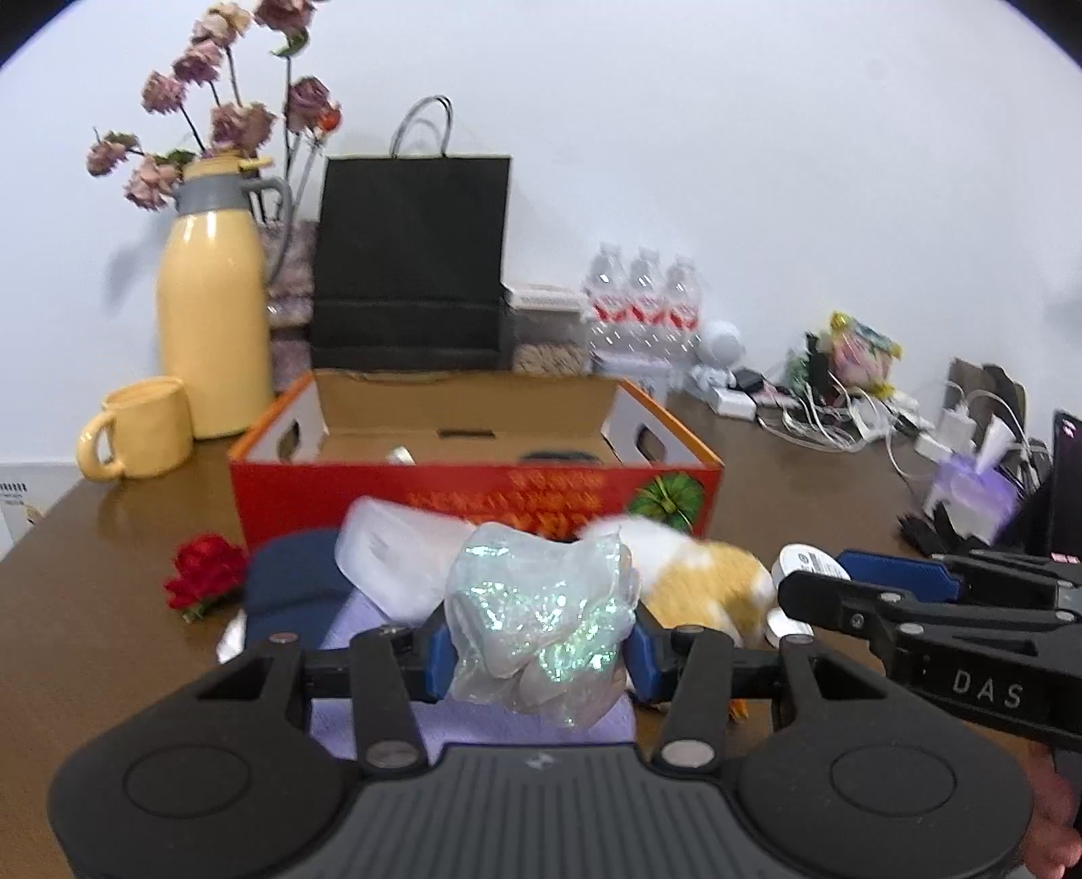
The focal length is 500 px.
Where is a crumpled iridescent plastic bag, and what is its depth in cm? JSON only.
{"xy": [538, 619], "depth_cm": 12.3}
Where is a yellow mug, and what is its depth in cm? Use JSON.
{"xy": [139, 437], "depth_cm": 36.1}
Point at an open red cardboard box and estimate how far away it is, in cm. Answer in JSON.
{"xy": [474, 484], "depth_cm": 30.1}
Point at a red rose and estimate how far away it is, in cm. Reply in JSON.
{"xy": [203, 582], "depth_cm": 23.1}
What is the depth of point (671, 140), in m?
0.641
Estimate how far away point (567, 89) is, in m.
0.586
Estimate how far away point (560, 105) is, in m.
0.598
